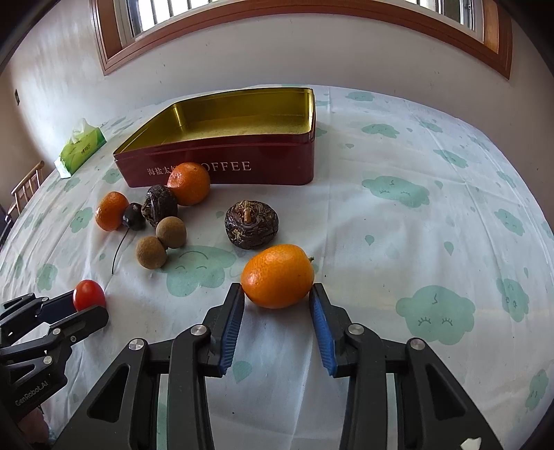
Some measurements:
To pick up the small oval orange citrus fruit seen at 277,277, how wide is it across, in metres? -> ~0.038 metres.
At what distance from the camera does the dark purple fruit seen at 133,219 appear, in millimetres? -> ~162 millimetres.
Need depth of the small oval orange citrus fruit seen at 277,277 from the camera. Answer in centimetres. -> ~10.4 centimetres.
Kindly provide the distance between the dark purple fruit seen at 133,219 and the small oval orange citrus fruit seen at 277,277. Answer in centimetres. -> ~14.6 centimetres.
